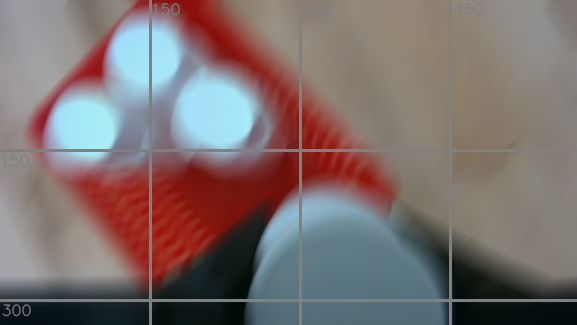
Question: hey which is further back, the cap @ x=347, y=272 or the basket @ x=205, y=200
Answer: the basket

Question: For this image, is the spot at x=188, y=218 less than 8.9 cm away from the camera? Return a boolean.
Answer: false

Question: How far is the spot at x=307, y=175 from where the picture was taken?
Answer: 19.3 cm

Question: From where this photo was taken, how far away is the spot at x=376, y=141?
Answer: 19.4 cm

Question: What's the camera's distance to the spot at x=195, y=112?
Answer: 13.3 cm

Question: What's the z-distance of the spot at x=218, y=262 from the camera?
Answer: 6.8 cm

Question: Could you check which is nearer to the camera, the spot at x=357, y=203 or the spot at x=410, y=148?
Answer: the spot at x=357, y=203

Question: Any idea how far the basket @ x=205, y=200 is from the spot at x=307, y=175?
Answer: 6.7 cm

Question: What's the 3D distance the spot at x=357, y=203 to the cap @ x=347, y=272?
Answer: 1.6 cm

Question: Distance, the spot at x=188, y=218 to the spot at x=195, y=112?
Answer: 8.8 cm

